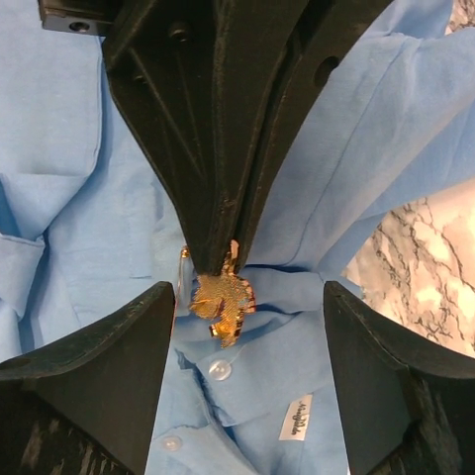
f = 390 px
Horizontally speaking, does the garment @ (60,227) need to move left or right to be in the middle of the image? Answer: right
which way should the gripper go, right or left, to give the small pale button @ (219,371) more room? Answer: right
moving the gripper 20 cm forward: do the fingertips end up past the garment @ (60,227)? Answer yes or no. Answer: yes
